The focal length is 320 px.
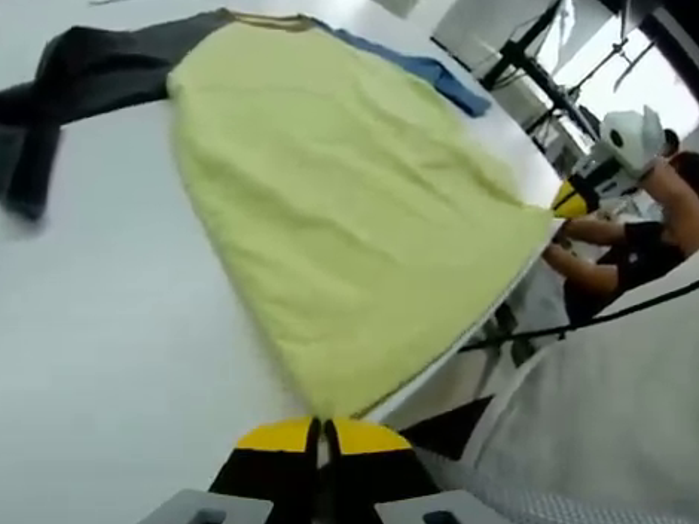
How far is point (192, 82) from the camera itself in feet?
0.622

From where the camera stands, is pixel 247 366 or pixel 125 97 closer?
pixel 247 366

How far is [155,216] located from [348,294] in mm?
111

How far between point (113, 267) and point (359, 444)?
0.428 feet

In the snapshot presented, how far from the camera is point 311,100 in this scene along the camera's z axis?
0.242m

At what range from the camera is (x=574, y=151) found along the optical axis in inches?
60.87

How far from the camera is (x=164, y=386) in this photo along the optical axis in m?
0.107

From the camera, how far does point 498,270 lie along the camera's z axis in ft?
0.824

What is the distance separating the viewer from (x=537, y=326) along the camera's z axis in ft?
2.408

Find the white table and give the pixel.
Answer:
(27, 366)

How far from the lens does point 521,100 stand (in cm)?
164.7

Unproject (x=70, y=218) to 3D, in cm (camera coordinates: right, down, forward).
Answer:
(-14.2, -2.6, 11.5)

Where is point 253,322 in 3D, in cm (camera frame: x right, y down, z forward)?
(-4.4, 2.8, 13.9)

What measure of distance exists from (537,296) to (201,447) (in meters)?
0.845

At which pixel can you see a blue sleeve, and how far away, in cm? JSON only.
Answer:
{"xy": [429, 69], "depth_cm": 44.0}

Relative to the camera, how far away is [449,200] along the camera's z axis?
261 mm

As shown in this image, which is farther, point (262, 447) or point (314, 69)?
point (314, 69)

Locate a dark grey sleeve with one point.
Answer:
(57,84)

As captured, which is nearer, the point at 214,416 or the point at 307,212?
the point at 214,416

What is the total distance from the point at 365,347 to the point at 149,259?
0.117 m
